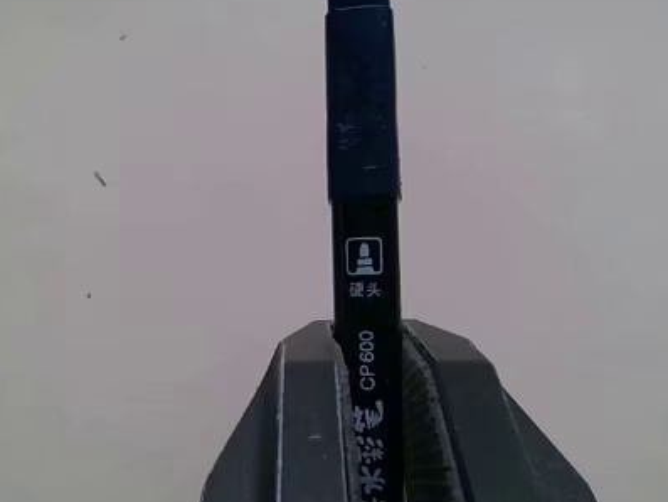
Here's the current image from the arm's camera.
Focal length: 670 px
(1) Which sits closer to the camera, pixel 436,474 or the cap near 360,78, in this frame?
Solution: pixel 436,474
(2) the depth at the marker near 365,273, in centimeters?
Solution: 9.3
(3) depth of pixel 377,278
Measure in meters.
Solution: 0.092
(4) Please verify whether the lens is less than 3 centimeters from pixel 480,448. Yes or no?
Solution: No
